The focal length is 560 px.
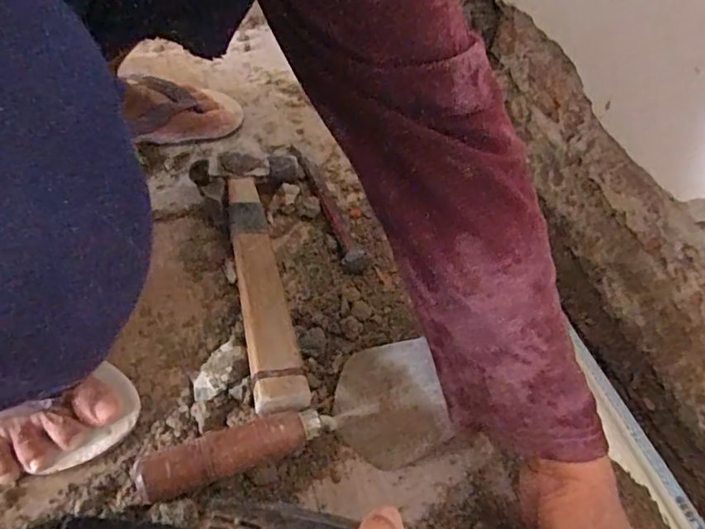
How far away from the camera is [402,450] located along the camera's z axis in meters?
0.438

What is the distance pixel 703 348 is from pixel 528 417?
0.239m

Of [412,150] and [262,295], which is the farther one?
[262,295]

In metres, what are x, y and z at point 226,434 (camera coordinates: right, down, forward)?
(-0.086, 0.116, 0.384)

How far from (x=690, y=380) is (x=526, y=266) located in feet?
0.955

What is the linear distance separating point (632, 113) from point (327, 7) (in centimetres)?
32.9

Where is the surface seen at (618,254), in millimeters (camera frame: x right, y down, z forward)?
(268, -10, 568)

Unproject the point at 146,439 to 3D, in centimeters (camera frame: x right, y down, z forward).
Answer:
(-15.7, 13.3, 42.9)

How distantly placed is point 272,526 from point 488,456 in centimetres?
21.5

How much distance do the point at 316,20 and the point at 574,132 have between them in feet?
1.355

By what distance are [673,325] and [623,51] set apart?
0.248 metres

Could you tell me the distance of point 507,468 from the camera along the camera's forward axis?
445 mm

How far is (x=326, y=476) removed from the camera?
430 mm

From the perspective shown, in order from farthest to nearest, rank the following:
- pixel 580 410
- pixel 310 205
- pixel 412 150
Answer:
pixel 310 205 → pixel 580 410 → pixel 412 150

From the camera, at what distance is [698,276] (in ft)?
1.579

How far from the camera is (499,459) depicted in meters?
0.449

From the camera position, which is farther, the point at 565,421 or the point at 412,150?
the point at 565,421

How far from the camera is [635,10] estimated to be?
44.2 cm

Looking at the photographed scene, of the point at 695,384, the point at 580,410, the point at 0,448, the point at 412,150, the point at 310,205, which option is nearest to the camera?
the point at 412,150

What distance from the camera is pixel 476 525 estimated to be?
1.324ft

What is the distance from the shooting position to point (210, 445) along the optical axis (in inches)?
14.91

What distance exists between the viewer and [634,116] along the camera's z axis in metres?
0.471

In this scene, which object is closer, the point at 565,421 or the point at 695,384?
the point at 565,421
